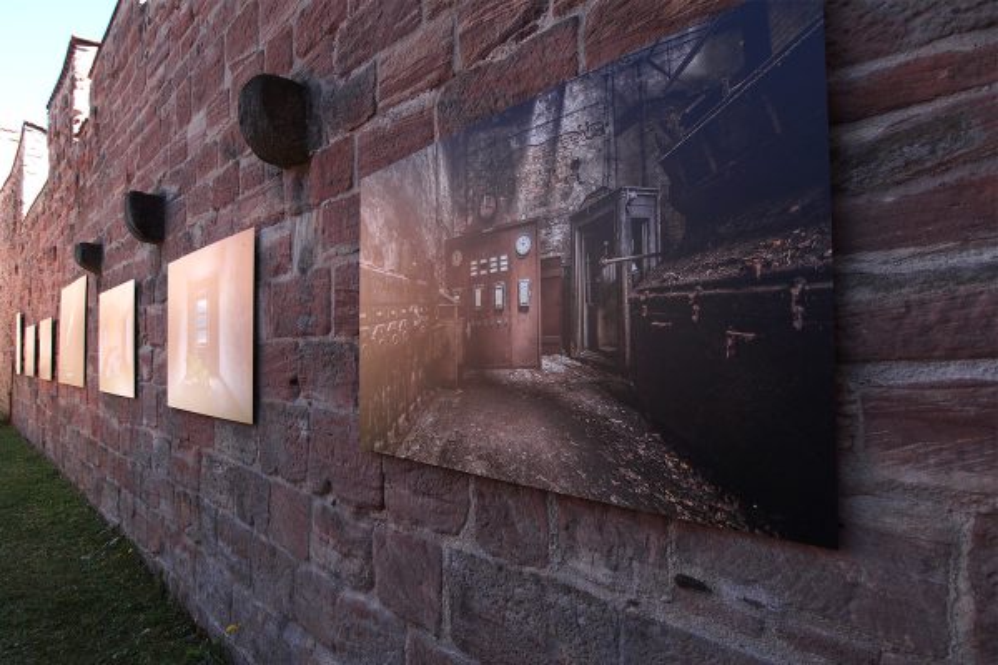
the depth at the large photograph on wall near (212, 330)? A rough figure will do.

320 cm

